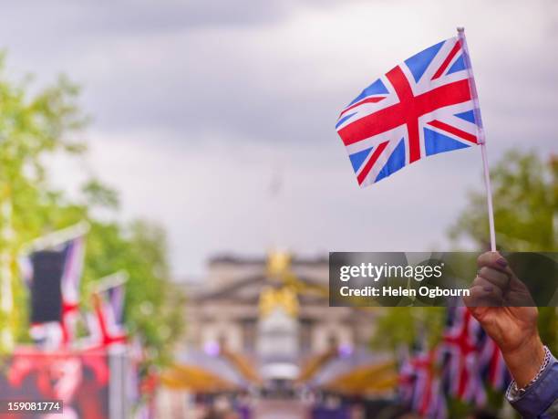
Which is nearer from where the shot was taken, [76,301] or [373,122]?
[373,122]

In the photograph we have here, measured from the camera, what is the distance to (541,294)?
6180mm

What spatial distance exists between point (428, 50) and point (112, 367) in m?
14.4

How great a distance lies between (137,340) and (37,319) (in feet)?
89.4

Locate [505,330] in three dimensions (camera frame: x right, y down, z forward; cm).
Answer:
(78, 42, 602)

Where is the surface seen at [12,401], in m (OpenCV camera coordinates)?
(-1.02, 0.73, 6.70)

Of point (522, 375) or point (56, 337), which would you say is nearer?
point (522, 375)

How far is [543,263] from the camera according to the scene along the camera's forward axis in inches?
248

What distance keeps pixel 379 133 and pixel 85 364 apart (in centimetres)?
1394

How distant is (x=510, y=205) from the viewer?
178ft

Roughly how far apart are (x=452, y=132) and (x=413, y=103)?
0.74 feet

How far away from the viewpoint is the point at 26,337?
5025cm

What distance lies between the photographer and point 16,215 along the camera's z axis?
141 ft

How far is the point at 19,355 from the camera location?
17.3m

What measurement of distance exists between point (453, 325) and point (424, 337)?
85.4 ft

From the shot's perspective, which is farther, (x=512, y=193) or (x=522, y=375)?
(x=512, y=193)

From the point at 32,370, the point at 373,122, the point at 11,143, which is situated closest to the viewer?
the point at 373,122

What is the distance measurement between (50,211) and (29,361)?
3597 cm

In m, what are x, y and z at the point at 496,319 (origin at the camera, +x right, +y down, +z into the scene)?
(0.75, 0.38, 6.03)

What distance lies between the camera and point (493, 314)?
6035 millimetres

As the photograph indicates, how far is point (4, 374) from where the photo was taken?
40.8 feet

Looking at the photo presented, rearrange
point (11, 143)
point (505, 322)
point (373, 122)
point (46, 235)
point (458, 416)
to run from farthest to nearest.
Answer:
point (458, 416)
point (46, 235)
point (11, 143)
point (373, 122)
point (505, 322)

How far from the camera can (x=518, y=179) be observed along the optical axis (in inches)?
2094
